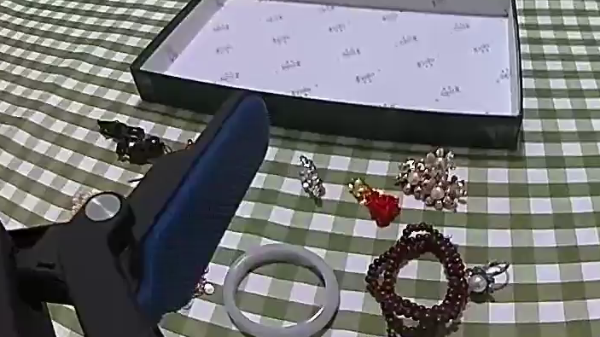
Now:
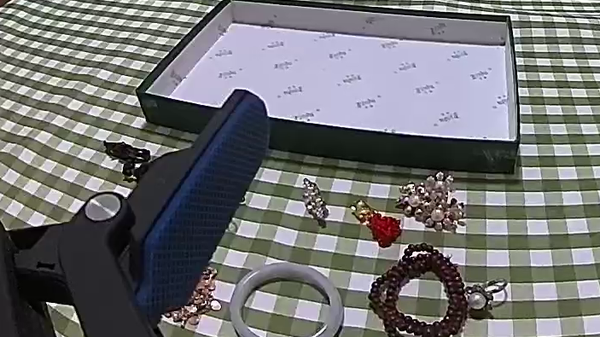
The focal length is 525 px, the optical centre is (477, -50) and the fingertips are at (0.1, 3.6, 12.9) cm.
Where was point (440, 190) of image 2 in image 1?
[440, 167]
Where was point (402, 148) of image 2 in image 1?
[401, 123]
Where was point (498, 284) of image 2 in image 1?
[500, 265]
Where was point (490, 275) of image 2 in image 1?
[491, 256]
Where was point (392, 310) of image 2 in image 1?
[390, 293]
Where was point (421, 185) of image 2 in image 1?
[420, 162]
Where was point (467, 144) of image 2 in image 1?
[468, 119]
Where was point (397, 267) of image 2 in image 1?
[395, 248]
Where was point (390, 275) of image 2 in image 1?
[388, 256]
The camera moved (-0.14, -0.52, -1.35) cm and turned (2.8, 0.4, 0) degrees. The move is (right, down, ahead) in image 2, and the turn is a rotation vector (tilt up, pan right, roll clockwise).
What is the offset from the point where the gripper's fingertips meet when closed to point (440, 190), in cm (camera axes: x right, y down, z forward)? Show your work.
In image 1: (440, 167)
Lens distortion: too large to triangulate
Estimated depth: about 33.6 cm
Right of the camera: about -2.5 cm
Down from the camera: about 16.6 cm
Offset = (right, down, depth) - fingertips = (-2.5, 16.6, 33.6) - (0.1, 3.6, 12.9) = (-2.6, 13.0, 20.7) cm
Is that point where the fingertips would close? no
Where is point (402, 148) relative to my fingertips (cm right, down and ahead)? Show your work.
In image 1: (401, 123)
Lens distortion: too large to triangulate
Estimated depth: about 36.9 cm
Right of the camera: about -5.6 cm
Down from the camera: about 14.7 cm
Offset = (right, down, depth) - fingertips = (-5.6, 14.7, 36.9) - (0.1, 3.6, 12.9) = (-5.7, 11.1, 24.0) cm
Is that point where the fingertips would close? no
